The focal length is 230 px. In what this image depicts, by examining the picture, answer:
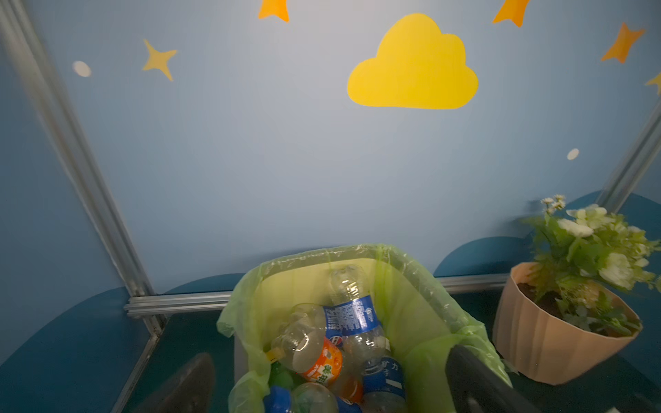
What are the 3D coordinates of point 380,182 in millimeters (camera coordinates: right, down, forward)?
(117, -88, 493)

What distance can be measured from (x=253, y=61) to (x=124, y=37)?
175 mm

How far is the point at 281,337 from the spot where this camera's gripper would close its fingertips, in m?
0.24

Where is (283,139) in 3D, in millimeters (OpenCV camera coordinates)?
(-77, -148, 424)

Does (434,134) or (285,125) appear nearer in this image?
(285,125)

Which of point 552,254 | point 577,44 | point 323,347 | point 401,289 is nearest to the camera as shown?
point 323,347

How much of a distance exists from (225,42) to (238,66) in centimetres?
3.2

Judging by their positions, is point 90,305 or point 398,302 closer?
point 398,302

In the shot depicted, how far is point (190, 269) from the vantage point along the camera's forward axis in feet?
1.77

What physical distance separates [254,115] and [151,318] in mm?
522

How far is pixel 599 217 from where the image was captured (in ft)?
1.41

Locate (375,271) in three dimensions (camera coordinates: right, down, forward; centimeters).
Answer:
(8.0, 6.7, 37.2)

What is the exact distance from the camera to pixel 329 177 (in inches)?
18.62

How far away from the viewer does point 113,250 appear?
47.1 cm

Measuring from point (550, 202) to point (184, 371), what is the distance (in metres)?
0.71

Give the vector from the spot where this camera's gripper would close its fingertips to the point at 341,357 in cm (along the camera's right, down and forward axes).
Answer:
(2.2, 10.9, 21.2)

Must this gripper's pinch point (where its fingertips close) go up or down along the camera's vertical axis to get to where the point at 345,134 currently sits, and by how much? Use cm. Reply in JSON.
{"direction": "up", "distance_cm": 21.2}

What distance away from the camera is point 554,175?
1.768ft

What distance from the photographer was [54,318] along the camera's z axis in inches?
14.79

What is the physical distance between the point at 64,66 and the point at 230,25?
246 millimetres

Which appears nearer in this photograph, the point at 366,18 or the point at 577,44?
the point at 366,18

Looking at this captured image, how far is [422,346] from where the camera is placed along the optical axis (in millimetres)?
292

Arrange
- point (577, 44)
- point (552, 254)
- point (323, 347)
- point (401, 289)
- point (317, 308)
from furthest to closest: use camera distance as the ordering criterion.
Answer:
point (552, 254), point (577, 44), point (317, 308), point (401, 289), point (323, 347)

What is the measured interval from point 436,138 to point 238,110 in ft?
1.23

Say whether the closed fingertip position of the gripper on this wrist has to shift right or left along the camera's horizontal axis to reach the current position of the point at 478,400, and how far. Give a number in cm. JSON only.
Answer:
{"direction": "right", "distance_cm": 4.8}

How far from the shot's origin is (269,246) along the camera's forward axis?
53.5cm

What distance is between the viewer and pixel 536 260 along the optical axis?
52.0cm
